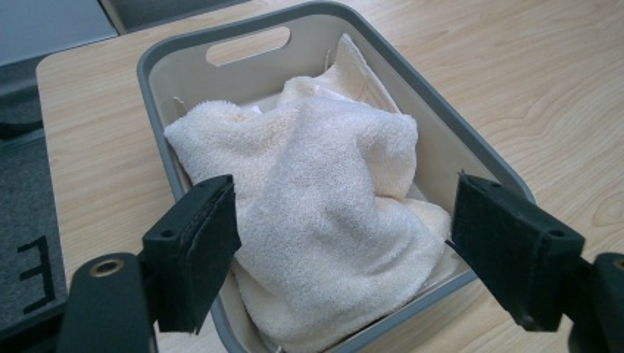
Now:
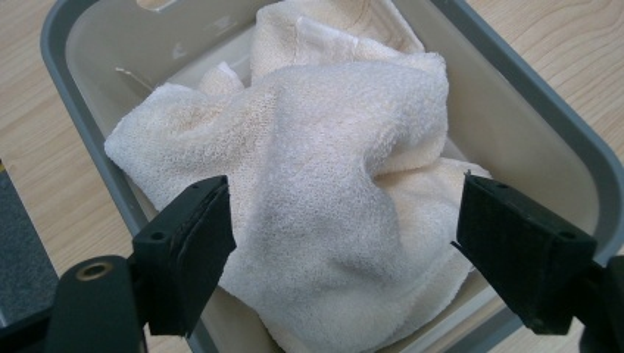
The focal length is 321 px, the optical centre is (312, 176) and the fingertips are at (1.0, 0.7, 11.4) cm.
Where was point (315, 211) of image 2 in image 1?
[319, 167]
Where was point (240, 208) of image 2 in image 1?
[258, 181]
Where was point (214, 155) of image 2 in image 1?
[250, 138]
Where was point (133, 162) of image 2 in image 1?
[189, 136]
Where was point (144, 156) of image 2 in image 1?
[200, 132]
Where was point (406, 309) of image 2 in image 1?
[374, 286]
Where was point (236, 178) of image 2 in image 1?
[259, 162]
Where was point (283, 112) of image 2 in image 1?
[305, 115]
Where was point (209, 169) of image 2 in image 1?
[243, 149]
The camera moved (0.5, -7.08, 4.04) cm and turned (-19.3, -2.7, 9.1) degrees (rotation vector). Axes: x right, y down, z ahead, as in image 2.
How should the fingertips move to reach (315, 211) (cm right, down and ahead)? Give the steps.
Match in image 1: (319, 167)
Lens distortion: small
Corrected for the turn = (319, 167) rotated by (19.3, 2.7, -9.1) degrees = (325, 51)
Disparity in y = 51 − 211 = -160 px
Pixels from centre = 51 − 176 = -125 px
Depth = (focal length × move down − pixels from centre × move ahead) / disparity = (321 × (-7.08) − (-125) × 4.04) / (-160) = (-2272.68 − (-505)) / (-160) = -1767.68 / (-160) = 11.0 cm
Right of the camera = (x − centre x) × depth / focal length = (315 − 312) × 11.0 / 321 = 0.1 cm
Down from the camera = (y − centre y) × depth / focal length = (211 − 176) × 11.0 / 321 = 1.2 cm
Offset = (right, down, depth) − fingertips = (0.1, 1.2, 11.0) − (1.0, 0.7, 11.4) = (-0.9, 0.5, -0.4) cm
Between the fingers? yes
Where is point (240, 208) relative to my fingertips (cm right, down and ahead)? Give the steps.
Match in image 1: (258, 181)
Lens distortion: small
Corrected for the turn = (258, 181) rotated by (19.3, 2.7, -9.1) degrees = (264, 78)
Disparity in y = 78 − 208 = -130 px
Pixels from centre = 78 − 176 = -98 px
Depth = (focal length × move down − pixels from centre × move ahead) / disparity = (321 × (-7.08) − (-98) × 4.04) / (-130) = (-2272.68 − (-395.92)) / (-130) = -1876.76 / (-130) = 14.4 cm
Right of the camera = (x − centre x) × depth / focal length = (240 − 312) × 14.4 / 321 = -3.2 cm
Down from the camera = (y − centre y) × depth / focal length = (208 − 176) × 14.4 / 321 = 1.4 cm
Offset = (right, down, depth) − fingertips = (-3.2, 1.4, 14.4) − (1.0, 0.7, 11.4) = (-4.2, 0.7, 3.0) cm
Between the fingers? no
